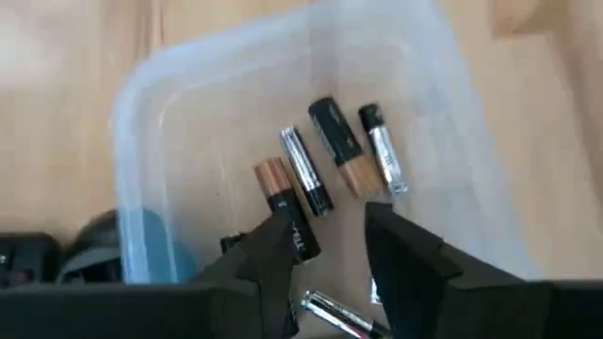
Prompt: At what distance from the camera does the spot at pixel column 585, row 75 appear (inches)?
Response: 5.5

Prompt: Kindly provide the distance between the spot at pixel column 274, row 132 and the spot at pixel column 257, row 138. [inches]
Response: 0.4

Prompt: From the camera's point of view, how much farther is the spot at pixel column 38, row 202 than the spot at pixel column 478, row 83 (inches)?
Response: 1.1

Prompt: How much distance separates the camera from the spot at pixel column 157, row 269 (inches)?
Response: 5.4

